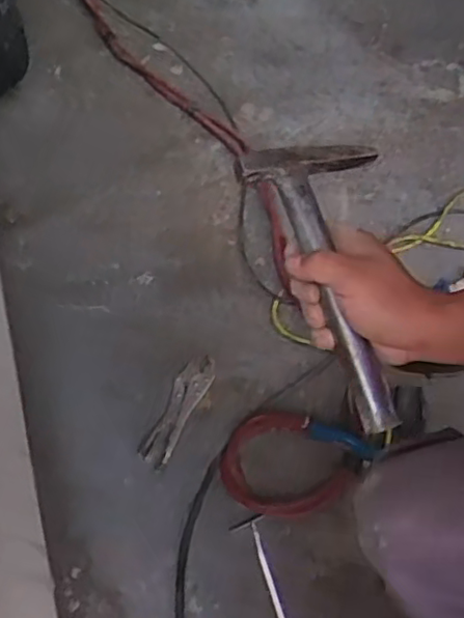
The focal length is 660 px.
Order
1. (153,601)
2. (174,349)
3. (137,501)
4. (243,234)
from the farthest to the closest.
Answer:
(243,234)
(174,349)
(137,501)
(153,601)

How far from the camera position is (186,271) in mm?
1256

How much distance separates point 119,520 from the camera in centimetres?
101.3

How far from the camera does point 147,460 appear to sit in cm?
104.7

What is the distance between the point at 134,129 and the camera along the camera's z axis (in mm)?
1453

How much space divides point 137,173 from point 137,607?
2.722ft

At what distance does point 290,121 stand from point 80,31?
0.528 meters

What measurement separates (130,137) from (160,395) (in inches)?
24.26

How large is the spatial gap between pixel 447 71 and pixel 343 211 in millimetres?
556

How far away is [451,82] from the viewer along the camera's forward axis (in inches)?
61.04

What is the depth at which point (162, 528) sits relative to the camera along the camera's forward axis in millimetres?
1023

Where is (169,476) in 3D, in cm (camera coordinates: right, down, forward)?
(-9.8, 26.4, 104.7)

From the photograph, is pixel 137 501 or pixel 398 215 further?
pixel 398 215

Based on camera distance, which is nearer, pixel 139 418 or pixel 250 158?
pixel 250 158

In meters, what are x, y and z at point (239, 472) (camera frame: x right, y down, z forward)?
(0.011, 0.248, 1.003)

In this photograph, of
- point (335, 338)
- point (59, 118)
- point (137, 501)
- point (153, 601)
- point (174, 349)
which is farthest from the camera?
point (59, 118)

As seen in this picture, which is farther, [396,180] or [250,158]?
[396,180]

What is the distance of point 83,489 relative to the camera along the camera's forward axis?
1.014 metres

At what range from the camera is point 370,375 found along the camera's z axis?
0.467 metres

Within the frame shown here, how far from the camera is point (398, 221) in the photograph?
1.300 m

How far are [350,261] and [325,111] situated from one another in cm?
106.6

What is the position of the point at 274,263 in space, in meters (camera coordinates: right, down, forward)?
(0.081, -0.086, 1.255)

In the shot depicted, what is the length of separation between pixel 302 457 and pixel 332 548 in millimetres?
142
